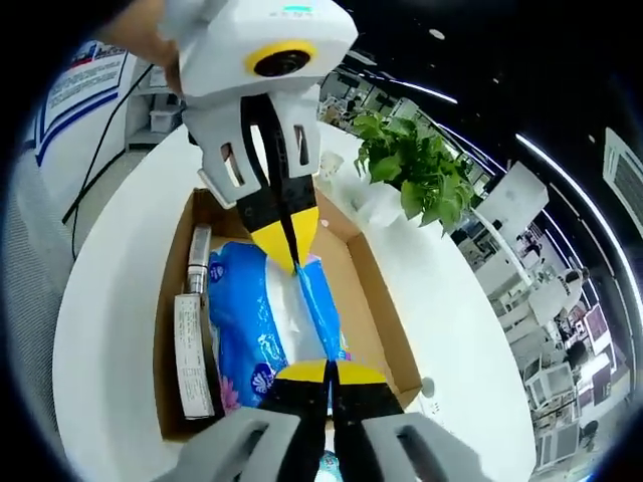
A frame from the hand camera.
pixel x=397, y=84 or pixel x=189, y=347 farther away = Pixel x=397, y=84.
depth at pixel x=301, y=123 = 10.4 centimeters.
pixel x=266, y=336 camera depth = 11.4 centimeters.
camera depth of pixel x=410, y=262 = 53.7 centimeters.
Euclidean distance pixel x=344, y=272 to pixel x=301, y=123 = 26.6 centimeters.
